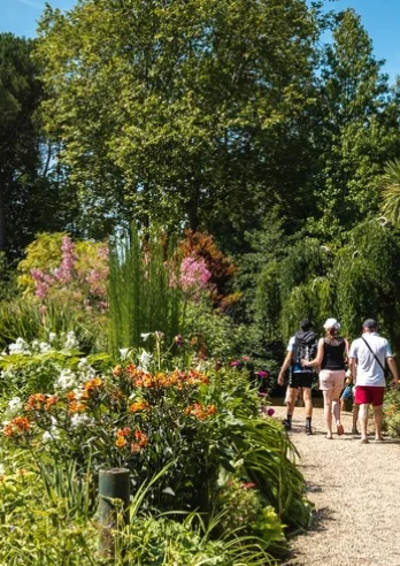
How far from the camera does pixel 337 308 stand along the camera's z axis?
674 inches

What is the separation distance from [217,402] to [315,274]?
42.7 ft

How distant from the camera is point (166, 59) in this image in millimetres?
24608

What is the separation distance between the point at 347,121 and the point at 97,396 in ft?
75.3

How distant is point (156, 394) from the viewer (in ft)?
17.2

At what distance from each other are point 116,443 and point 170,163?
19.8m

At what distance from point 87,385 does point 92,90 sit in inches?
827

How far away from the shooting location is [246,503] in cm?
567

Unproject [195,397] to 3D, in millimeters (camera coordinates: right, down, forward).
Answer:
(-28, 764, 5736)

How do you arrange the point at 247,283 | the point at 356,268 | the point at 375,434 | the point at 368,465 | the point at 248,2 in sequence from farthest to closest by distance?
the point at 248,2 → the point at 247,283 → the point at 356,268 → the point at 375,434 → the point at 368,465

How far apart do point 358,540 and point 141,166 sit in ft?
62.2

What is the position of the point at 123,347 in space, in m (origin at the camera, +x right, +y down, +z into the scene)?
(-0.65, 0.55, 7.27)

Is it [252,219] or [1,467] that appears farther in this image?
[252,219]

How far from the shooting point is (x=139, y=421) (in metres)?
5.17

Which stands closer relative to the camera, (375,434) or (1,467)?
(1,467)

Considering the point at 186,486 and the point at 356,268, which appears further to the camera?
the point at 356,268

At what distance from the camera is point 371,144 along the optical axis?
24.7 m

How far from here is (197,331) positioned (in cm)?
935

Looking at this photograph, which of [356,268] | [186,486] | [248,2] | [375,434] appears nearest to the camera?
[186,486]

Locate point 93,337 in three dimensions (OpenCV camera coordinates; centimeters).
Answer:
(-105, 54, 845)

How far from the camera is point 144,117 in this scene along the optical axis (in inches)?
952

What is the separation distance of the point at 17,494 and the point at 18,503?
0.07m

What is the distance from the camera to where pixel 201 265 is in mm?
16733
